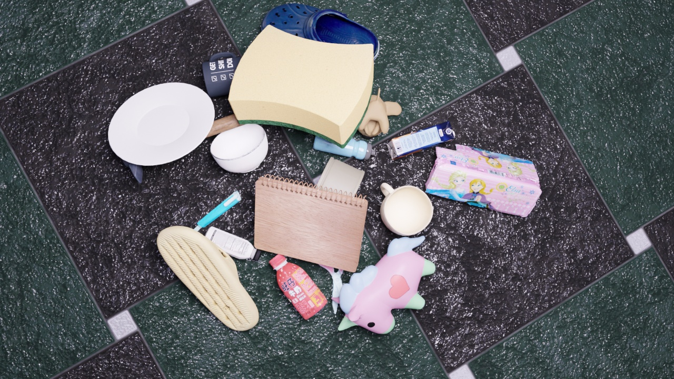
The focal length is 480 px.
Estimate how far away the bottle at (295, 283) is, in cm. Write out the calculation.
Edge pixels: (273, 257), (317, 312)
Real size across the view ≈ 14.2 cm
Apparent size = √((317 - 273)² + (312 - 257)²) = 70 px
Distance from the camera = focal length × real size / apparent size = 480 × 14.2 / 70 = 97.4 cm
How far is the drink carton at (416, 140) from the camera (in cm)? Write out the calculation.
Edge pixels: (388, 151), (453, 130)
Real size across the view ≈ 14.2 cm
Apparent size = √((453 - 388)² + (151 - 130)²) = 68 px
Distance from the camera = focal length × real size / apparent size = 480 × 14.2 / 68 = 100.2 cm
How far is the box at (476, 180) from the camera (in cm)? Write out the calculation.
Edge pixels: (433, 166), (541, 192)
Real size across the view ≈ 24.0 cm
Apparent size = √((541 - 433)² + (192 - 166)²) = 111 px
Distance from the camera = focal length × real size / apparent size = 480 × 24.0 / 111 = 103.8 cm
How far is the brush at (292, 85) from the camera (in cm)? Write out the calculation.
Edge pixels: (235, 71), (369, 100)
Real size across the view ≈ 26.4 cm
Apparent size = √((369 - 235)² + (100 - 71)²) = 137 px
Distance from the camera = focal length × real size / apparent size = 480 × 26.4 / 137 = 92.5 cm
